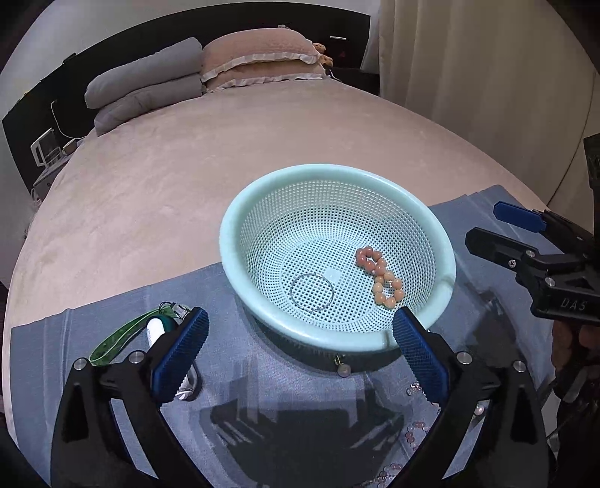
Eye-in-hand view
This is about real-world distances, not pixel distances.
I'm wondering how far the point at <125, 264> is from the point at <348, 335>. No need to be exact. about 29 centimeters
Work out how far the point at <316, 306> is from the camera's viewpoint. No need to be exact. about 22 centimeters
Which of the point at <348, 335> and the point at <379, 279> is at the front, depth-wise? the point at <348, 335>
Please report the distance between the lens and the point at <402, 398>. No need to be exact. about 16 centimeters
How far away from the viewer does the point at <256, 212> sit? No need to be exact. about 23 centimeters
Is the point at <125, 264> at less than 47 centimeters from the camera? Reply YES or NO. YES
